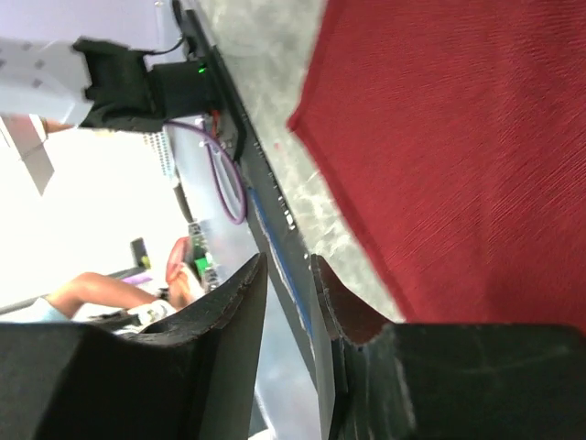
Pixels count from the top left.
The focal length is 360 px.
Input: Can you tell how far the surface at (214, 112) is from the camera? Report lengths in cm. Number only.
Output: 42.8
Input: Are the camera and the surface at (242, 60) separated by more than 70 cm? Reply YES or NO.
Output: NO
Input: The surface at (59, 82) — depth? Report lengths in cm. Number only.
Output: 32.8
